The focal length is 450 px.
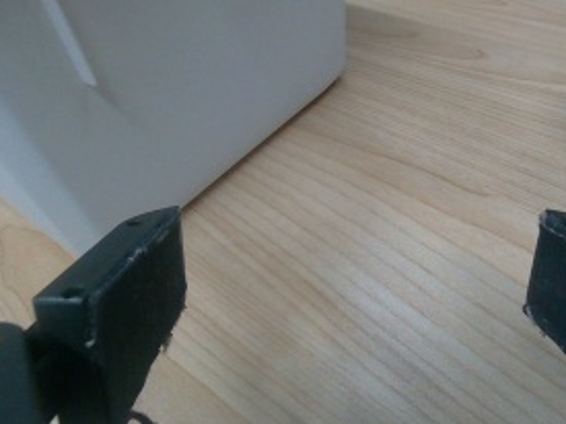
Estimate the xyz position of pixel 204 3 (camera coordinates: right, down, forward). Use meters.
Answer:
(-0.025, -0.067, 0.145)

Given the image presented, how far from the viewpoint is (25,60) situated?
4.45 inches

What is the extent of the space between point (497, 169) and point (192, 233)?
4.85 inches

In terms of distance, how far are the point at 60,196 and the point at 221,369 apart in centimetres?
7.2

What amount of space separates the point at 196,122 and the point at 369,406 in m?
0.111

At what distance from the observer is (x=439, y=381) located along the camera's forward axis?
0.123m

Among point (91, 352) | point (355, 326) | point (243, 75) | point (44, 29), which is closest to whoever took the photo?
point (91, 352)

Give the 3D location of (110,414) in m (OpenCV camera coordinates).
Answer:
(-0.026, 0.031, 0.070)

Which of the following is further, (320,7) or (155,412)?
(320,7)

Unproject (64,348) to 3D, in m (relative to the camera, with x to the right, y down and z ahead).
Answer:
(-0.031, 0.020, 0.066)

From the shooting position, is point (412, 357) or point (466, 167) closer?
point (412, 357)

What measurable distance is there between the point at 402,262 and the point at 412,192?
3.4 cm

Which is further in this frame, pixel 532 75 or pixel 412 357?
pixel 532 75

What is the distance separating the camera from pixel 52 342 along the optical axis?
0.066 m

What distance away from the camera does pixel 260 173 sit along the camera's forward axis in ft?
0.630

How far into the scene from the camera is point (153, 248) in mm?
83

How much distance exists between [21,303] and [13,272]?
0.016m

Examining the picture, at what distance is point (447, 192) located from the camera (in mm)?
170

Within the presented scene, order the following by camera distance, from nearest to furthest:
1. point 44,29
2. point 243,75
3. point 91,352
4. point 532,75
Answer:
point 91,352 → point 44,29 → point 243,75 → point 532,75

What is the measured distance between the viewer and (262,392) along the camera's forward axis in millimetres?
129

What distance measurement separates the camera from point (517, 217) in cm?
15.7

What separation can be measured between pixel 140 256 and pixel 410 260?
0.101m

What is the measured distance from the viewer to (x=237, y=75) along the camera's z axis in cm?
17.0
